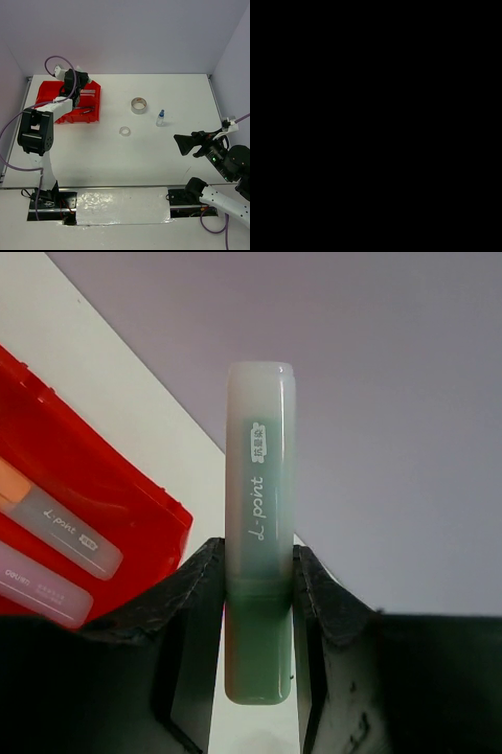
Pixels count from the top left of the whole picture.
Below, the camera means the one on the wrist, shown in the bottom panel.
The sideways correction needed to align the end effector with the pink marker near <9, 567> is 133 mm left.
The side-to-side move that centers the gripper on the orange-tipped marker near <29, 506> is 130 mm left.
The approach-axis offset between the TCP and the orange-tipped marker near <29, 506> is 60 mm.
